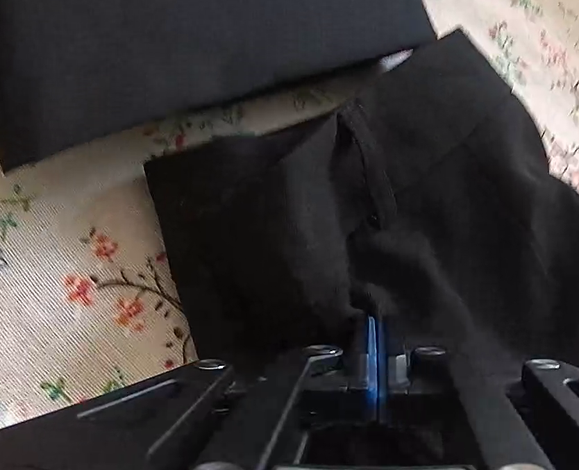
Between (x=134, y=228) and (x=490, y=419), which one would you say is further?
(x=134, y=228)

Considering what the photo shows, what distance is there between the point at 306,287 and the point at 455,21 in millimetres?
235

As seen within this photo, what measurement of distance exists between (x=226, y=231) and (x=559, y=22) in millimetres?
354

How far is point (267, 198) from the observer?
0.521 feet

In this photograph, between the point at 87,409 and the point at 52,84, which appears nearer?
the point at 87,409

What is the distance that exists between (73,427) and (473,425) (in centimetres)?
6.4

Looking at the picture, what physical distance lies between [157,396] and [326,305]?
2.63 inches

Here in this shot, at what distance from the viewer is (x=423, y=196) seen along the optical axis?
191 mm

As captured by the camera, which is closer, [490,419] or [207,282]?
[490,419]

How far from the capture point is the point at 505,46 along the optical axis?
1.023 feet

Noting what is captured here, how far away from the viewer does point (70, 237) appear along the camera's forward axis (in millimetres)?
167

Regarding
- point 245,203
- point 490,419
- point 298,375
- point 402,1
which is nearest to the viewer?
point 490,419

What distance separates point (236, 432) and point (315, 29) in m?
0.17

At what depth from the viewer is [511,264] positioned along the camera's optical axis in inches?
7.25

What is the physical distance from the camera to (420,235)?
7.33 inches

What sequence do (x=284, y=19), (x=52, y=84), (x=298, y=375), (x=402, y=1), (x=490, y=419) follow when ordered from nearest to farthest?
1. (x=490, y=419)
2. (x=298, y=375)
3. (x=52, y=84)
4. (x=284, y=19)
5. (x=402, y=1)

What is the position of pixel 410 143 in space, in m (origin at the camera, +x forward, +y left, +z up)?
(0.197, -0.047, 0.036)

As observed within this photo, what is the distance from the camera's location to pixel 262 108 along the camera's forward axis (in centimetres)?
21.5

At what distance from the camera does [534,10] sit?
350 mm

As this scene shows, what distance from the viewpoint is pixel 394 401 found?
0.343ft

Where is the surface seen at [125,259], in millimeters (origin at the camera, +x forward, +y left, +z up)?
(172, 57, -9)

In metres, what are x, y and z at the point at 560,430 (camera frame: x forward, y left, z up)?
(0.074, -0.044, -0.034)

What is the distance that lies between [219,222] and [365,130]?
2.69 inches
